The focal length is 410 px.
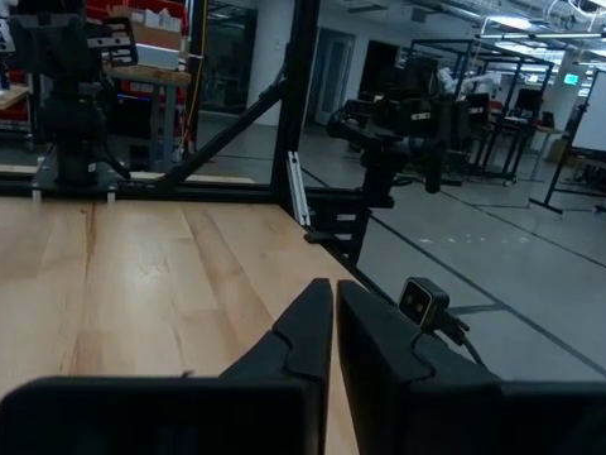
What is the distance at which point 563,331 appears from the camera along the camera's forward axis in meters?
2.095

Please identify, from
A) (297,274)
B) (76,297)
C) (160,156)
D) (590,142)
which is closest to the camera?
(76,297)

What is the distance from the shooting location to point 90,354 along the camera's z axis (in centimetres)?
33.5

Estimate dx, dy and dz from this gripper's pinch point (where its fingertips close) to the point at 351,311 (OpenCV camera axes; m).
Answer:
(0.000, -0.002, -0.022)

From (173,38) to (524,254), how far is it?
9.476 feet

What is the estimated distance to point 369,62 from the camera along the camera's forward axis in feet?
15.774

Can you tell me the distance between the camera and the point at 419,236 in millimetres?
3078

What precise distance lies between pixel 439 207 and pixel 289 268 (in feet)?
11.969

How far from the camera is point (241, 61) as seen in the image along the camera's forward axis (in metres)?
4.945

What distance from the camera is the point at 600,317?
2.330 meters

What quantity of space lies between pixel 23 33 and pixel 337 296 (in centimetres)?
51.6

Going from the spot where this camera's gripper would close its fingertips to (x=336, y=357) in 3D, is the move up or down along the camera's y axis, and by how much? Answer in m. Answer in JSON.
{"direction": "down", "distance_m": 0.104}

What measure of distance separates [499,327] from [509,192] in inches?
120.13

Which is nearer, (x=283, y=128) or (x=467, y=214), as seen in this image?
(x=283, y=128)

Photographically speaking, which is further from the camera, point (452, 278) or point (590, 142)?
point (590, 142)

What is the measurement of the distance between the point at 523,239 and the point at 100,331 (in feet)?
12.305

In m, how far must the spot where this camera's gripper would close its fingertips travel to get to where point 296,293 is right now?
0.387

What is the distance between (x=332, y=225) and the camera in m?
0.863

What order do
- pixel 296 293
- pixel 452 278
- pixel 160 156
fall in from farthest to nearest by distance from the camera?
pixel 160 156 → pixel 452 278 → pixel 296 293

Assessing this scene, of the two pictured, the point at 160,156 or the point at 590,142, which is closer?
the point at 160,156

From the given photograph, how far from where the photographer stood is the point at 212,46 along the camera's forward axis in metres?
4.825

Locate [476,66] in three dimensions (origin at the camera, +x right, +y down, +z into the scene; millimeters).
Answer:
(1947, -1807, 4578)

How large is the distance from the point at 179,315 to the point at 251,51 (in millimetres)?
5063

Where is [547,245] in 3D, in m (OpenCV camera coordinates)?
(2.056, 0.154, 3.423)

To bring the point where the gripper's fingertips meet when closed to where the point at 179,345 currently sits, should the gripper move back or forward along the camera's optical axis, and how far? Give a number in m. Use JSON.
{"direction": "forward", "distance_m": 0.255}

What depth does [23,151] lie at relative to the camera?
10.530 ft

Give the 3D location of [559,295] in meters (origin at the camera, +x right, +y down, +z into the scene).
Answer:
(1.608, 0.423, 2.539)
